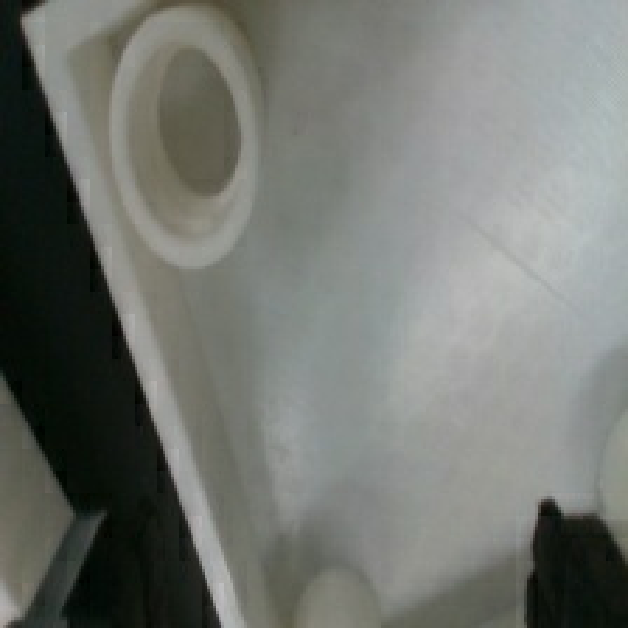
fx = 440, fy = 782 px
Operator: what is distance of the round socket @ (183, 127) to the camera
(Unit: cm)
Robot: ~12.4 centimeters
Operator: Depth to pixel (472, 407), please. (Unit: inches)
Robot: ~5.9 inches
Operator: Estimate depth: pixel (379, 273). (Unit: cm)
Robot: ~13.7 centimeters
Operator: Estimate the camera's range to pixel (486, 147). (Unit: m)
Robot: ~0.130 meters
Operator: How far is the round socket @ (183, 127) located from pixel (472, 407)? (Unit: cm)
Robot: ~10.4 centimeters
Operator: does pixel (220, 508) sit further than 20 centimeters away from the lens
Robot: nope
